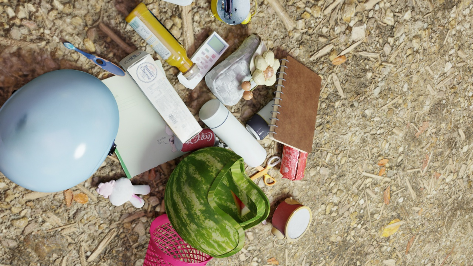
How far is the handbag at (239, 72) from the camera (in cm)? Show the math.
Edge pixels: (214, 95), (266, 47)
True span across the view: about 17.0 cm
Apparent span = sqrt((266 - 214)^2 + (95 - 47)^2) = 71 px
Focal length: about 340 px
Distance = focal length * true span / apparent span = 340 * 17.0 / 71 = 81.4 cm
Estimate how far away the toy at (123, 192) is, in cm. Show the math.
Edge pixels: (98, 185), (144, 201)
True span across the view: about 12.2 cm
Apparent span = sqrt((144 - 98)^2 + (201 - 185)^2) = 49 px
Distance = focal length * true span / apparent span = 340 * 12.2 / 49 = 84.7 cm
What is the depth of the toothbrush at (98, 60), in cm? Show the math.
Edge pixels: (63, 42), (125, 75)
True span across the view: about 14.8 cm
Apparent span = sqrt((125 - 63)^2 + (75 - 42)^2) = 70 px
Distance = focal length * true span / apparent span = 340 * 14.8 / 70 = 71.9 cm
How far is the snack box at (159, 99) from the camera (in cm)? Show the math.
Edge pixels: (130, 53), (195, 135)
True span across the view: about 23.1 cm
Apparent span = sqrt((195 - 130)^2 + (135 - 53)^2) = 105 px
Distance = focal length * true span / apparent span = 340 * 23.1 / 105 = 74.8 cm
